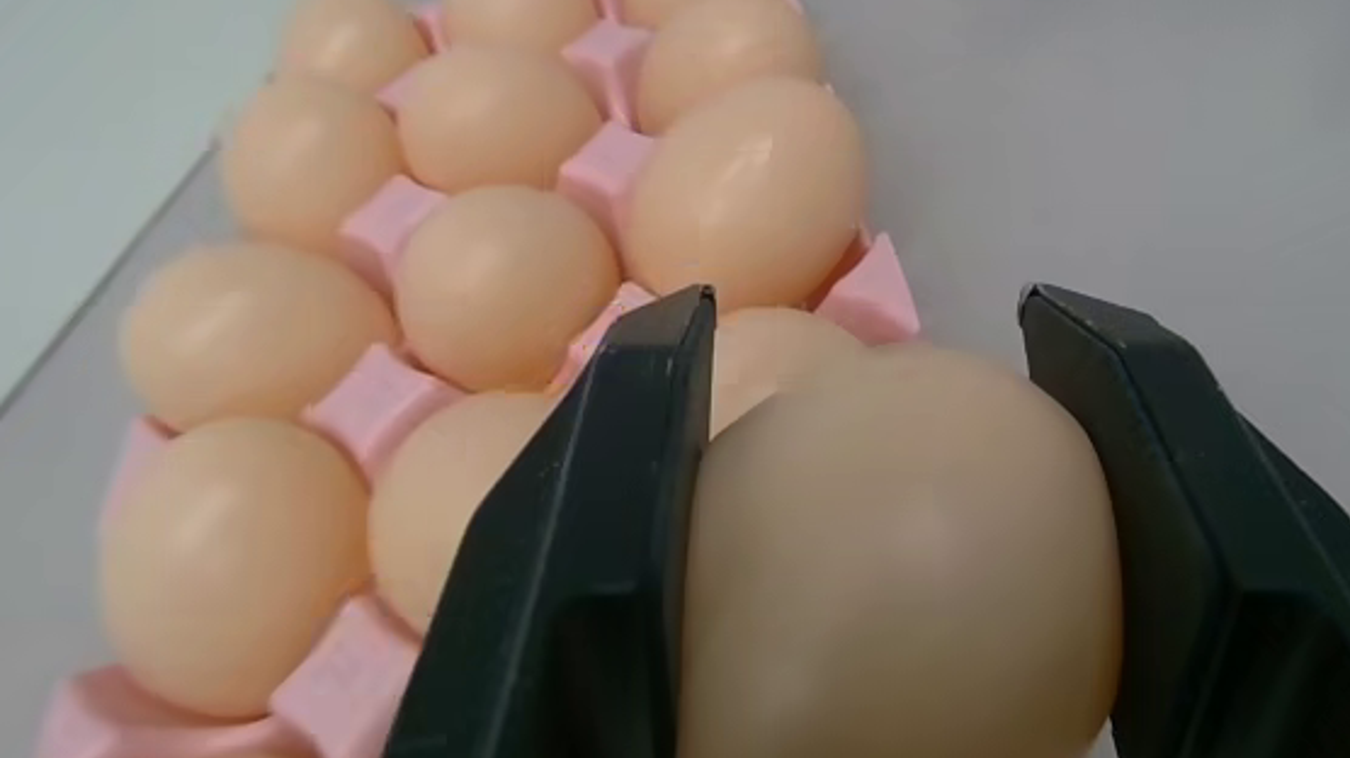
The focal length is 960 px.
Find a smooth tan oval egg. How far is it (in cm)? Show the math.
Pixel: (234, 540)
Edges: (133, 486), (321, 628)
Apparent size = √((321 − 133)² + (628 − 486)²) = 236 px
Real size ≈ 3.4 cm
Distance from the camera = focal length × real size / apparent size = 960 × 3.4 / 236 = 13.8 cm
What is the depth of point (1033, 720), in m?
0.069
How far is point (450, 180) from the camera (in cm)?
18.7
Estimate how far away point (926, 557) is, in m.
0.068
